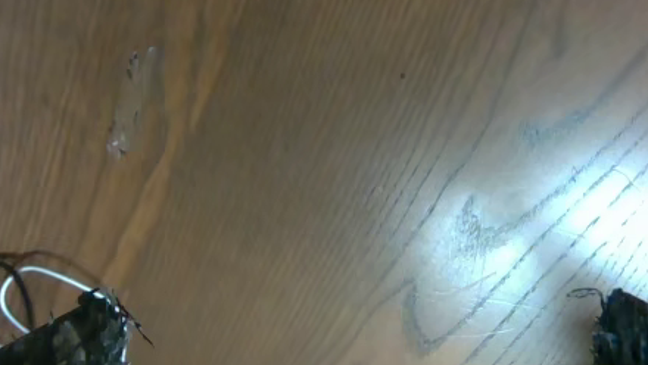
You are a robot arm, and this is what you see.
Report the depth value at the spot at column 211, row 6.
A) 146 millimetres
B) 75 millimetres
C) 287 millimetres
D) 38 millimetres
C) 287 millimetres
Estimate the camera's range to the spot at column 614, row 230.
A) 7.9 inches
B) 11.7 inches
B) 11.7 inches
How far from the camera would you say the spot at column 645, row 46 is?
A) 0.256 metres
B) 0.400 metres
A) 0.256 metres
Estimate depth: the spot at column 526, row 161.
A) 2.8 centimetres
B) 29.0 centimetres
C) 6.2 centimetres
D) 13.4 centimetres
B) 29.0 centimetres
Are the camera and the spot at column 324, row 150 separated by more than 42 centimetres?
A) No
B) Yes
A) No
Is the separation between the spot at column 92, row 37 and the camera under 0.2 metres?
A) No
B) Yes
A) No
